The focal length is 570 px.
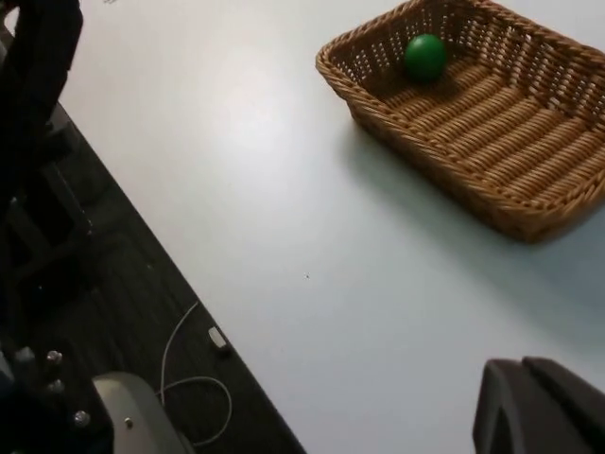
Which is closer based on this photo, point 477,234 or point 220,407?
point 477,234

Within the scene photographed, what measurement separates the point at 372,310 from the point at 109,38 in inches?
21.11

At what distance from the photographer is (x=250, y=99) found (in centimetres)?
64.0

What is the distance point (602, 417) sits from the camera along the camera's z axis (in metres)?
0.095

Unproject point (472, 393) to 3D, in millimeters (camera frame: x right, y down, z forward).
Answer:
(117, 104, 399)

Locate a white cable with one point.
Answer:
(197, 379)

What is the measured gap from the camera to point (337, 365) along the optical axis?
1.391 ft

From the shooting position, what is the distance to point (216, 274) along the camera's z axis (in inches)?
19.28

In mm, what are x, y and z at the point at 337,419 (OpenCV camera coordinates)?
(24, 121, 398)

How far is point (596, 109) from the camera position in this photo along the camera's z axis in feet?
1.731

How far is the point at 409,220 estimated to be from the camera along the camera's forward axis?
50.4 centimetres

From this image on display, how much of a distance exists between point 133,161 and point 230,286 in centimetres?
20.1

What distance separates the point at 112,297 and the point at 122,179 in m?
0.882

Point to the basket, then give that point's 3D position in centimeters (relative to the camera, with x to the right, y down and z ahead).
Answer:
[529, 142], at (21.1, -9.3, 53.6)

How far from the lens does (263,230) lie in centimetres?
51.6

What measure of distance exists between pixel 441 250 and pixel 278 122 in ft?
0.768

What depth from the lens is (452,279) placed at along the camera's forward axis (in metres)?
0.461

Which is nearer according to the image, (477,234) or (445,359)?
(445,359)

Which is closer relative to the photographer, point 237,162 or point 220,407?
point 237,162
